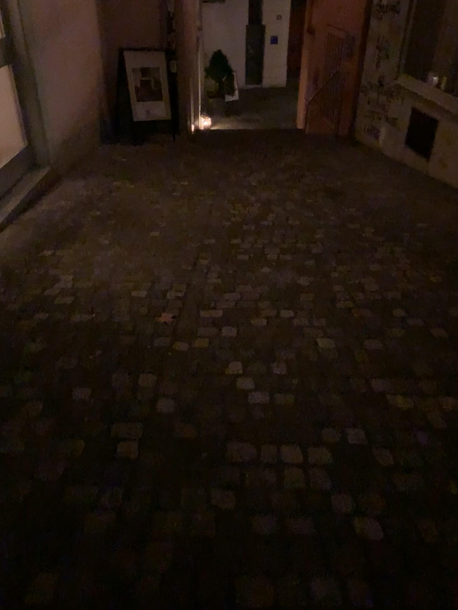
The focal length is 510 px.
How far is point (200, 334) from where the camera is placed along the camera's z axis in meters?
2.49

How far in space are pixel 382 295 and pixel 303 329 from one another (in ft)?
2.03

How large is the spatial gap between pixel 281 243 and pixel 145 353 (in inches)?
64.4

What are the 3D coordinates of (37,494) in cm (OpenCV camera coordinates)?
(-59, 59, 157)

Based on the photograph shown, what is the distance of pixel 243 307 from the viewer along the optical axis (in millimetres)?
2733

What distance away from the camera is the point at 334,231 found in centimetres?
383

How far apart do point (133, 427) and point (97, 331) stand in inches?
30.2

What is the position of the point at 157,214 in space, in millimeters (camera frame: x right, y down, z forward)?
(-593, -748, 4166)

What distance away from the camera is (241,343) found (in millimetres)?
2411

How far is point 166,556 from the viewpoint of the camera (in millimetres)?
1413

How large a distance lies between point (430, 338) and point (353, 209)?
2.09 m

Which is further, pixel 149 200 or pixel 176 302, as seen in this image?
pixel 149 200

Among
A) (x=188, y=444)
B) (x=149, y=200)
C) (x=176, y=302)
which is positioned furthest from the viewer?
(x=149, y=200)

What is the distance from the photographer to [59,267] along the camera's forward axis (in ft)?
10.5

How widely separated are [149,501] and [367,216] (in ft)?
10.4

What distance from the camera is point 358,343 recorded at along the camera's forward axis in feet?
7.87

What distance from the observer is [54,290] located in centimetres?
289

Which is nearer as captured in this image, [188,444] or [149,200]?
[188,444]

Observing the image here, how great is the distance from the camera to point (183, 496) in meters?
1.61

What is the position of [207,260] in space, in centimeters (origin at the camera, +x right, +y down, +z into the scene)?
(-14, -30, 334)

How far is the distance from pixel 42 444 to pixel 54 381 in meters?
0.35

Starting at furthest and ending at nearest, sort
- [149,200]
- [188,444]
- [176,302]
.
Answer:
[149,200]
[176,302]
[188,444]
